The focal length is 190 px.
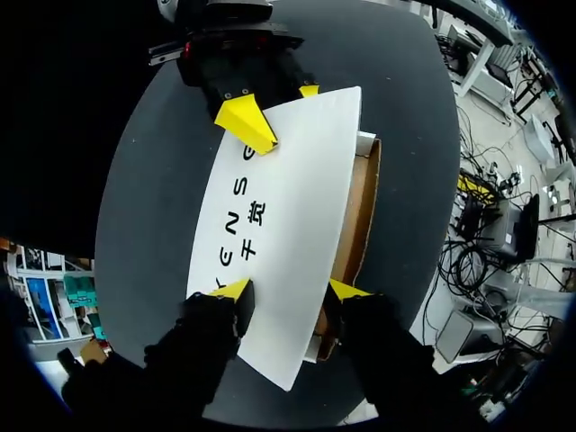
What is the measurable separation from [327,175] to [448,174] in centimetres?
16.4

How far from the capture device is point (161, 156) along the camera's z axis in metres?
0.26

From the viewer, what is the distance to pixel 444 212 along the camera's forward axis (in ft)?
0.48

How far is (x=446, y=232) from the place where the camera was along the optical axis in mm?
143

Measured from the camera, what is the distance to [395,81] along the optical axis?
172 millimetres

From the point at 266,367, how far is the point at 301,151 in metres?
0.13

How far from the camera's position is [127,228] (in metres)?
0.27

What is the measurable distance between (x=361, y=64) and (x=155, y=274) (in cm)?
42.8

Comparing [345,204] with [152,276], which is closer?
[345,204]

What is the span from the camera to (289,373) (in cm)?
7.9

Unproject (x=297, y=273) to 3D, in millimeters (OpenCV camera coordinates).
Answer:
(4, 30, 90)

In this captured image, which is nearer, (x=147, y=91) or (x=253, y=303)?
(x=253, y=303)

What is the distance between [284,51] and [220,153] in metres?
0.11

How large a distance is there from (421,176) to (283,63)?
0.16 metres

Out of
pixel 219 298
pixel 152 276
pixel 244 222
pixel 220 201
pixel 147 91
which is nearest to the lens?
pixel 219 298

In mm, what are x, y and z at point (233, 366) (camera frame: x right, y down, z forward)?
(-73, 203, 179)

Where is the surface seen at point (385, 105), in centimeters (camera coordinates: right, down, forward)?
(11.0, -12.1, 17.2)

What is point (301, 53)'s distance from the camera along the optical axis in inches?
8.32

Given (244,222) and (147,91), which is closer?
(244,222)

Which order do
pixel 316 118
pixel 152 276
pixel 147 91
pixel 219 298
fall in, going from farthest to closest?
pixel 147 91 > pixel 152 276 > pixel 316 118 > pixel 219 298

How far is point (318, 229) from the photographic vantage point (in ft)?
0.28

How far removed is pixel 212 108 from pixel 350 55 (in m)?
0.23

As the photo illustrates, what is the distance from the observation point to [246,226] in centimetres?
11.9
